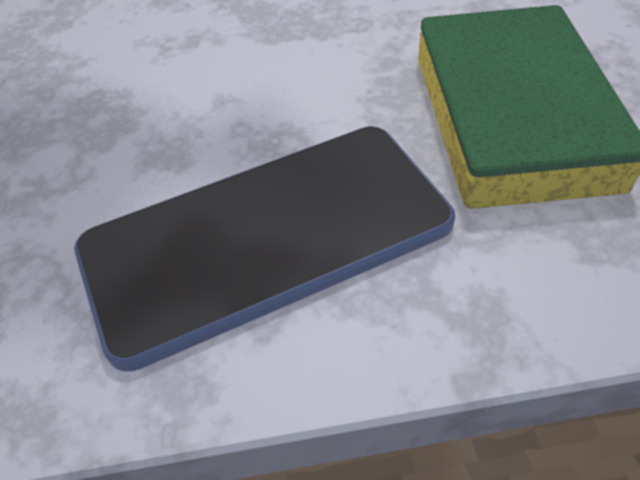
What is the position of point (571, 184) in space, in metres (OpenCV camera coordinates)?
(0.103, -0.023, 0.247)

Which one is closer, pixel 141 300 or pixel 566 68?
pixel 141 300

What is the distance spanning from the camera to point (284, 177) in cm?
26.3

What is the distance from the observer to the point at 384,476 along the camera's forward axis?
1.024 metres

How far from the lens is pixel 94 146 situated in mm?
295

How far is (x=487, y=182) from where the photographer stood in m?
0.242

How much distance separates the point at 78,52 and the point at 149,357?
0.706 ft

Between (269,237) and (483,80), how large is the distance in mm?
120

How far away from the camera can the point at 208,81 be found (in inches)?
12.73

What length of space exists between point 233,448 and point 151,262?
80mm

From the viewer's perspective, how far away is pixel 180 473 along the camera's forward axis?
206 mm

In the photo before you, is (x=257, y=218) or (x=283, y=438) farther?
(x=257, y=218)

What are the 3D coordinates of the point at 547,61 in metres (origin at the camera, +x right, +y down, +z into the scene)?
(0.104, -0.082, 0.277)

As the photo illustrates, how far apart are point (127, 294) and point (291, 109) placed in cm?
12.9

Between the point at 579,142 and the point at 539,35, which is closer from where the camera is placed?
the point at 579,142

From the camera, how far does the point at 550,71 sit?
27.2 cm

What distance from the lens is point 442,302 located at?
8.99 inches
